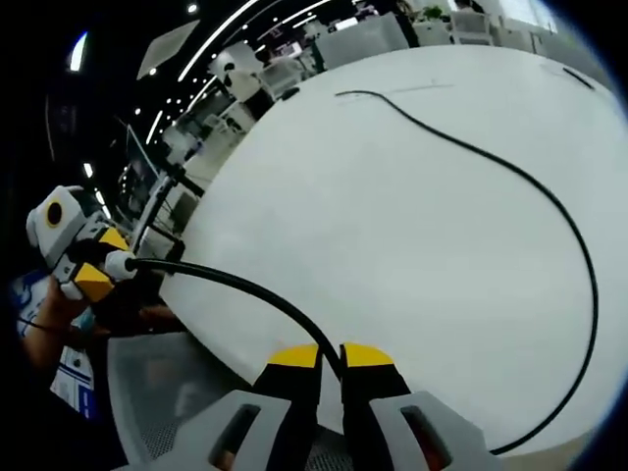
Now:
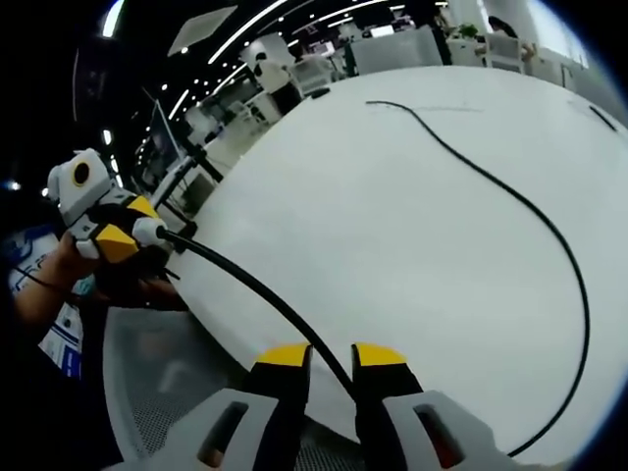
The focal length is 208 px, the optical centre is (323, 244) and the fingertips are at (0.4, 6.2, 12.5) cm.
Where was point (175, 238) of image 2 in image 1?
[157, 263]
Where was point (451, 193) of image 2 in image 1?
[434, 172]
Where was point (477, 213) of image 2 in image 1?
[465, 188]
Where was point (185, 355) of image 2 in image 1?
[193, 377]
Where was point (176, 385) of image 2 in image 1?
[188, 407]
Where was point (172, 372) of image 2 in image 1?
[181, 396]
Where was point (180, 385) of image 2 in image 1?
[190, 408]
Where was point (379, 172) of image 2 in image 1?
[354, 161]
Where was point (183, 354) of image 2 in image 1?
[189, 377]
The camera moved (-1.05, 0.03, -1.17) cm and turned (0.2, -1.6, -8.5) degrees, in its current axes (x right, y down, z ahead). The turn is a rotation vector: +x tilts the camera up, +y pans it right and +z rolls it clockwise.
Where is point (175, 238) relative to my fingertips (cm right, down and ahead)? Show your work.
Same point in image 1: (157, 263)
Lens distortion: too large to triangulate
Depth by eye ≈ 10.6 cm
Right of the camera ≈ -9.2 cm
Down from the camera ≈ -0.4 cm
From the fingertips = (right, down, depth) − fingertips = (-9.2, -0.4, 10.6) − (0.4, 6.2, 12.5) = (-9.6, -6.6, -1.9) cm
Would closing now pinch that exact spot? no
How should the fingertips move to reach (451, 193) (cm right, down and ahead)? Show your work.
Same point in image 1: (434, 172)
Lens distortion: too large to triangulate
Depth by eye ≈ 21.7 cm
Right of the camera ≈ 15.9 cm
Down from the camera ≈ -6.3 cm
From the fingertips = (right, down, depth) − fingertips = (15.9, -6.3, 21.7) − (0.4, 6.2, 12.5) = (15.5, -12.5, 9.2) cm
Would closing now pinch that exact spot? no
